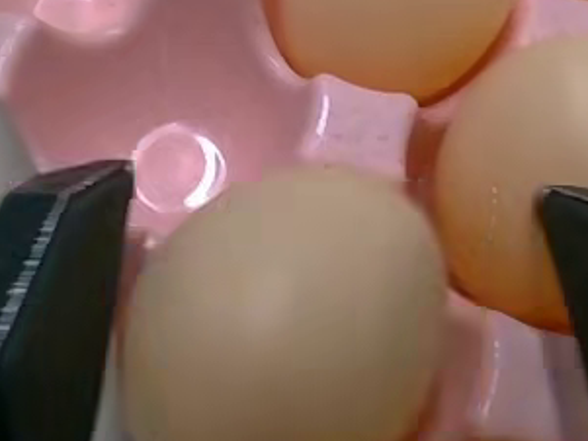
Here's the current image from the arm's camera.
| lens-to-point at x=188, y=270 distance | 8.9 cm. |
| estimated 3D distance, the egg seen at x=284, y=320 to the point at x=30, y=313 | 3.0 cm. |
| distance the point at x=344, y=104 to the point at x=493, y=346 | 4.5 cm. |
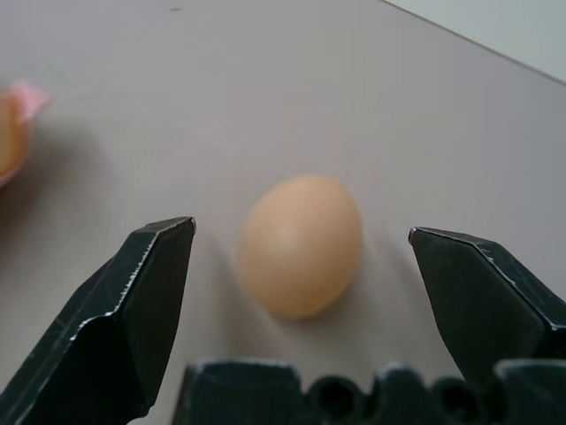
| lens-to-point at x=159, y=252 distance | 7.0 cm. |
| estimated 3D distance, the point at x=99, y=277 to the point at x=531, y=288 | 7.8 cm. |
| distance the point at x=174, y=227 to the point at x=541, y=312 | 7.4 cm. |
